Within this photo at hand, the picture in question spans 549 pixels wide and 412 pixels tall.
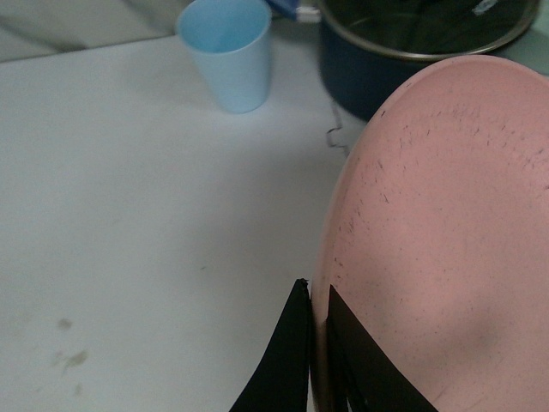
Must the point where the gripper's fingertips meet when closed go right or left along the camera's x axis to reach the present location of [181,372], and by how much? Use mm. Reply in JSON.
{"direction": "left", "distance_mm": 76}

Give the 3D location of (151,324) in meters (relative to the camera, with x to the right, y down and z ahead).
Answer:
(-0.094, 0.087, 0.262)

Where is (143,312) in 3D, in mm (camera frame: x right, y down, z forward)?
(-102, 79, 267)

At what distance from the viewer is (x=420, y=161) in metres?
0.14

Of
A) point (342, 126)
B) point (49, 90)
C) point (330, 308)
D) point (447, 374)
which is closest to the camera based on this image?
point (330, 308)

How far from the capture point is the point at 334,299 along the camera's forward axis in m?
0.09

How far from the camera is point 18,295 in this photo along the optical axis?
11.05 inches

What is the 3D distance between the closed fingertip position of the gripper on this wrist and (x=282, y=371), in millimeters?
38

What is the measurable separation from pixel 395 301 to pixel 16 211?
34.3 centimetres

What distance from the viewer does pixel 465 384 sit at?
0.14 meters

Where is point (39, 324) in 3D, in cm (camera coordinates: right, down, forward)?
(-18.6, 9.0, 26.9)

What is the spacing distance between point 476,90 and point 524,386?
0.13 m

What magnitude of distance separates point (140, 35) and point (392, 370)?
1.377ft

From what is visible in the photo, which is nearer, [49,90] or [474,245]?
[474,245]

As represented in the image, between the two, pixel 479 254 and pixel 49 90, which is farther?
pixel 49 90

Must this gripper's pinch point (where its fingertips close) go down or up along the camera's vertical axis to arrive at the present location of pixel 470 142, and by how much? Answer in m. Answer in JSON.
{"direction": "up", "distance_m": 0.054}

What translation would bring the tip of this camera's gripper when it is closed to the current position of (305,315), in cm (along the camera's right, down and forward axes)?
(-0.1, 0.3, -2.0)

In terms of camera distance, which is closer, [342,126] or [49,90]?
[342,126]

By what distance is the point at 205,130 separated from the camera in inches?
13.21

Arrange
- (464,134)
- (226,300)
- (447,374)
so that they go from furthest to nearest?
(226,300) → (464,134) → (447,374)

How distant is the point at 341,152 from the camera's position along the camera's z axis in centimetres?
31.1

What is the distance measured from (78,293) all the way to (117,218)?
0.07m

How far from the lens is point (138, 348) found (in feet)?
0.84

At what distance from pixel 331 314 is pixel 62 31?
0.42 meters

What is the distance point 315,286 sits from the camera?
92 mm

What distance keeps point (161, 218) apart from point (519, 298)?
10.15 inches

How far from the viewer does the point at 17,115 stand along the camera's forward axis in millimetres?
364
